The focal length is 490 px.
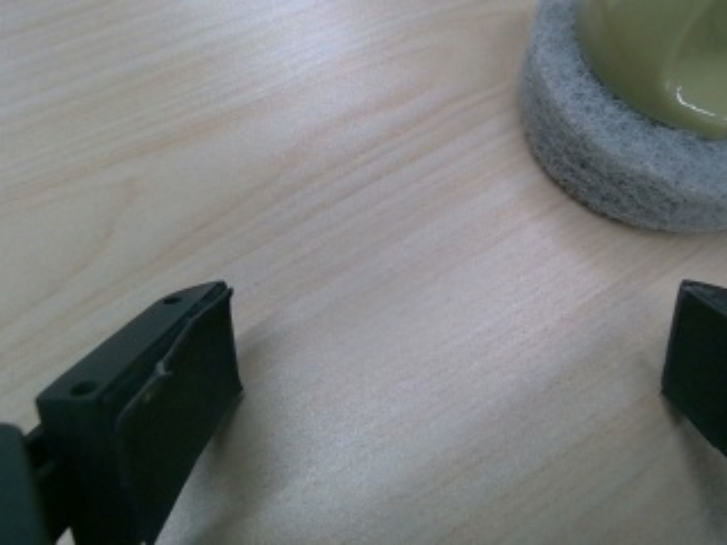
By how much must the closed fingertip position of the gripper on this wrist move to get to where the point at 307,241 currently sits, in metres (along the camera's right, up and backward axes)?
(-0.032, 0.015, -0.006)

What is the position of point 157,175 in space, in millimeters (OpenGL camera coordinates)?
(-52, 25, -130)

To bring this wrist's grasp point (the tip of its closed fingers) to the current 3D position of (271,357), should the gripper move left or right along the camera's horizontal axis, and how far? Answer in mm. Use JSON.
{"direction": "left", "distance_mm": 38}

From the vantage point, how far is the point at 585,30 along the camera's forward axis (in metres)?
0.107

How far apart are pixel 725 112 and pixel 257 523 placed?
0.122 m

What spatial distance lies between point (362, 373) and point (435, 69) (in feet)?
0.300

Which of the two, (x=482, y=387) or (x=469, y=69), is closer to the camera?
(x=482, y=387)

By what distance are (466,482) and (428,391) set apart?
0.019 metres

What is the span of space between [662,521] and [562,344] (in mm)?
37

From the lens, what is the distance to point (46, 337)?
11.2cm

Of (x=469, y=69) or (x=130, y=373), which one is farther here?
(x=469, y=69)

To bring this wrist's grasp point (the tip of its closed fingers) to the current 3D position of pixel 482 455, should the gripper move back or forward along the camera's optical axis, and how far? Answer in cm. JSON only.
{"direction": "back", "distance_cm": 1.8}

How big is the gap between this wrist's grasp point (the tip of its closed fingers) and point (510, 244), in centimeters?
2.2

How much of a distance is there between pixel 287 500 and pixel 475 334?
50 mm

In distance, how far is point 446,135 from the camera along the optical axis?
13.1 cm

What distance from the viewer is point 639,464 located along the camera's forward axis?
0.091 meters

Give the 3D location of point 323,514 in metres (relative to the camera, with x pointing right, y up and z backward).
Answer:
(-0.007, -0.045, -0.092)

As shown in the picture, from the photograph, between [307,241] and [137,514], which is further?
[307,241]

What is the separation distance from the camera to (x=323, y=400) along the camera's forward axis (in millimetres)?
102

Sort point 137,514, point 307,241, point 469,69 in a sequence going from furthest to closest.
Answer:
1. point 469,69
2. point 307,241
3. point 137,514

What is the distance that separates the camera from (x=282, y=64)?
5.77 inches

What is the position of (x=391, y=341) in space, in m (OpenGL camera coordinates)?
(0.006, -0.015, -0.106)

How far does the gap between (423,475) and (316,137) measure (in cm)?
8.8

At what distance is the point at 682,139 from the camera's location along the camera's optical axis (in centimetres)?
9.6

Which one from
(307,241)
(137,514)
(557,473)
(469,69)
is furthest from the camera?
(469,69)

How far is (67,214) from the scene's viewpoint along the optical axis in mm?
127

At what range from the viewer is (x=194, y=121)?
0.138 metres
